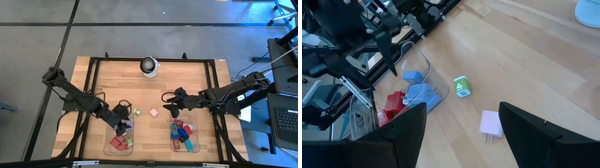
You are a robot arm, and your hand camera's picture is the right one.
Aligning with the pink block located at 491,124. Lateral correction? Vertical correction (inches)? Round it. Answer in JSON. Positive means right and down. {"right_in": 3, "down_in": 5}
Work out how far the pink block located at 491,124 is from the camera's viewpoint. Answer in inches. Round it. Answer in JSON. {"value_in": 11}
